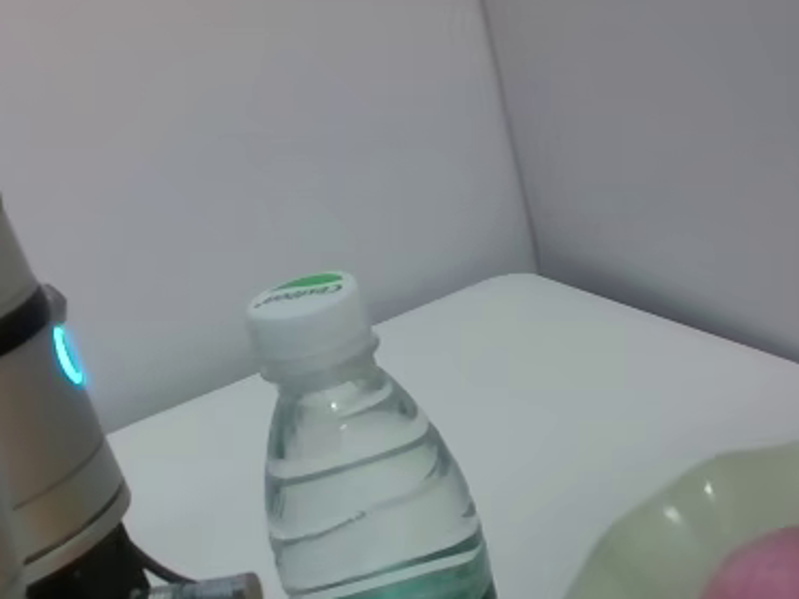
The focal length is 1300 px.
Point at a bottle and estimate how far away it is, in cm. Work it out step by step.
Location: (380, 580)
Edges: (288, 595), (484, 537)
Size in the image = √((484 - 288)² + (595 - 537)²) = 204 px
Real size ≈ 5.8 cm
Depth = focal length × real size / size in the image = 1300 × 5.8 / 204 = 37.0 cm
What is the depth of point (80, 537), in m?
0.26
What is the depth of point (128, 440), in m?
0.78
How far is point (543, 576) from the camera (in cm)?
53.2
